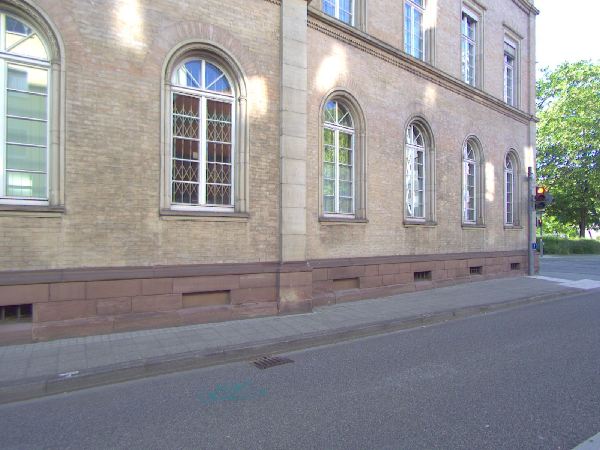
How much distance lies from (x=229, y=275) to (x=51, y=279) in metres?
2.63

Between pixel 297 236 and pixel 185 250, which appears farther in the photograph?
pixel 297 236

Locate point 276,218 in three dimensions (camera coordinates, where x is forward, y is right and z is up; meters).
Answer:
(6.95, -0.44, 0.11)

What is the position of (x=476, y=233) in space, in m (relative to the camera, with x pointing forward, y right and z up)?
(12.42, 5.77, -0.27)

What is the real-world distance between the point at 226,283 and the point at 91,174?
8.82 ft

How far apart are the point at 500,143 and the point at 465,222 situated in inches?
155

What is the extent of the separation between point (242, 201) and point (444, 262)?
6971 mm

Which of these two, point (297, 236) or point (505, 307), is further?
point (505, 307)

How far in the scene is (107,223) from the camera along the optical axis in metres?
5.44

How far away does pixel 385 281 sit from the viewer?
30.3 ft

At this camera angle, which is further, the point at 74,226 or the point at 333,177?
the point at 333,177

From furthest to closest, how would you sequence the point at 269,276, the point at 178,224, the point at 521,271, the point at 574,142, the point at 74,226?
the point at 574,142
the point at 521,271
the point at 269,276
the point at 178,224
the point at 74,226

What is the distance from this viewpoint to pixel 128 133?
18.5 ft

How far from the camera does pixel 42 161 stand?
5238 mm

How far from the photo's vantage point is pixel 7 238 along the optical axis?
4.84 meters

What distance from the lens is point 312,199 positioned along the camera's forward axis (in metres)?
7.80

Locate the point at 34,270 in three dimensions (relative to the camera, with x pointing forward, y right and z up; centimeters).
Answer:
(493, -367, -60)

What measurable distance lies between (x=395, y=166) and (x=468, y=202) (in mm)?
4670

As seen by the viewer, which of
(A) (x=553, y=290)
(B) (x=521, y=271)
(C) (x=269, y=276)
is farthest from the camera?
(B) (x=521, y=271)

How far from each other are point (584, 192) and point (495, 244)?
103ft

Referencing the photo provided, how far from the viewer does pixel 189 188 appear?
21.5ft

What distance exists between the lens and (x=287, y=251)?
6992mm

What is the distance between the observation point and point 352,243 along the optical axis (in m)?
8.59
